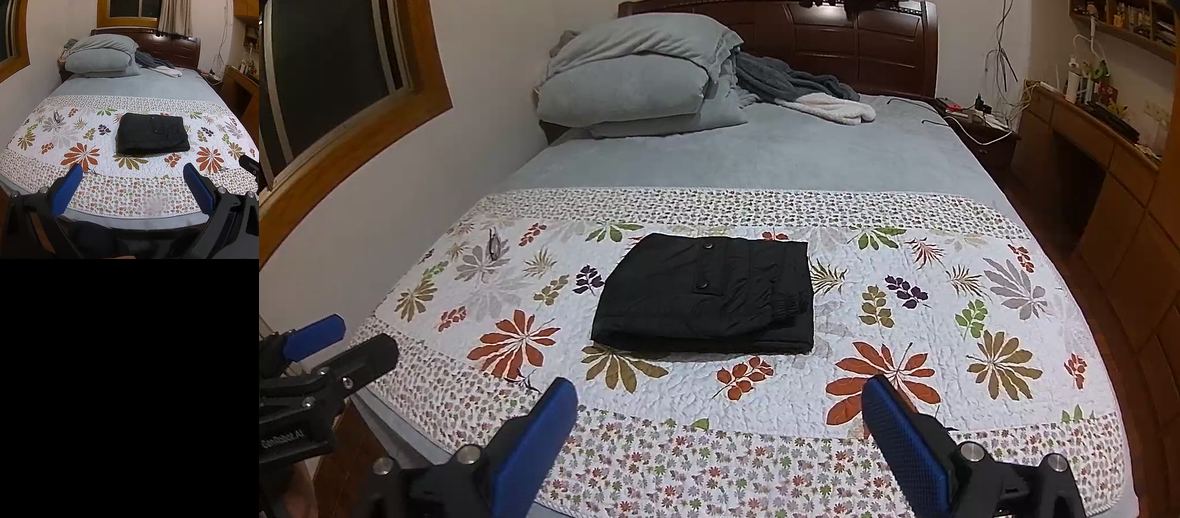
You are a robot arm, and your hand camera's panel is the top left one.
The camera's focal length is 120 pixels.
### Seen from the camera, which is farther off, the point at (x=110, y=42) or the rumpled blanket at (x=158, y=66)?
The rumpled blanket at (x=158, y=66).

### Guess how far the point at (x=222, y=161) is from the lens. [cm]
About 46.7 cm.

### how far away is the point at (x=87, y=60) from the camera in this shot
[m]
About 1.042 m.

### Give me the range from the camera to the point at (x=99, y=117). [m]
About 0.728 m.

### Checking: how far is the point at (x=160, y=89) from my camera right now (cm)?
About 103.6 cm.

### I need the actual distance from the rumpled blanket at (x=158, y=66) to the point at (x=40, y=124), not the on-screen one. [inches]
About 55.9 in.

